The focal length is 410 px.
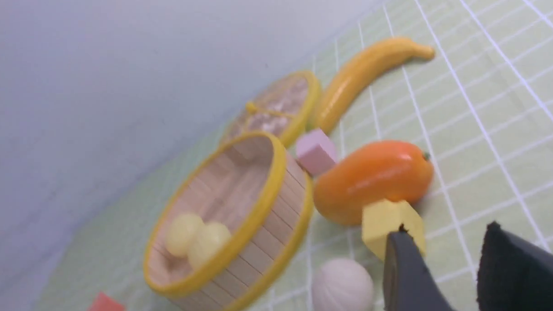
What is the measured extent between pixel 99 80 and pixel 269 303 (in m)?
0.579

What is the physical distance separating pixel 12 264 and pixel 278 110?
33.24 inches

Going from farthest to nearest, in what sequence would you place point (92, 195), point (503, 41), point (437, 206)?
point (92, 195)
point (503, 41)
point (437, 206)

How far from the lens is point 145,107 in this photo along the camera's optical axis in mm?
824

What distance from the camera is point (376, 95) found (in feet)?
1.686

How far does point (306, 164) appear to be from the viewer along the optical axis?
0.471 metres

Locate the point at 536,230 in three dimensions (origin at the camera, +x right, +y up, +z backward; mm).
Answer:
(172, -50, -270)

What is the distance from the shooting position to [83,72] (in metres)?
0.781

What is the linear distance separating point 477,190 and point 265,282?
0.219 metres

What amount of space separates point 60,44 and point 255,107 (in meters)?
0.374

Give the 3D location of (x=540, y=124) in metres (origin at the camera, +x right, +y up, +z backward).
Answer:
(0.207, 0.024, -0.322)

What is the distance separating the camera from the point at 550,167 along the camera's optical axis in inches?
11.53

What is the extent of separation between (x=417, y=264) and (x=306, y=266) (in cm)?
32.2

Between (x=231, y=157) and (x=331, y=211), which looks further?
(x=231, y=157)

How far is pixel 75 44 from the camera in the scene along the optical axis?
0.751 m

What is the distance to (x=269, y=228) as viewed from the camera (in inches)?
16.10

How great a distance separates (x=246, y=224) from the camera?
399 mm

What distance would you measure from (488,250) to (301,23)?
682 mm

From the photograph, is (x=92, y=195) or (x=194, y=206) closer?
(x=194, y=206)

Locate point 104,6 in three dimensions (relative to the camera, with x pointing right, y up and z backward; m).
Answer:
(-0.293, 0.254, -0.715)

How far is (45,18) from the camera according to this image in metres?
0.724

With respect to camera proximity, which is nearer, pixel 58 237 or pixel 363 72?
pixel 363 72

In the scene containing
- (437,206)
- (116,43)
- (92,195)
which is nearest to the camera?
(437,206)
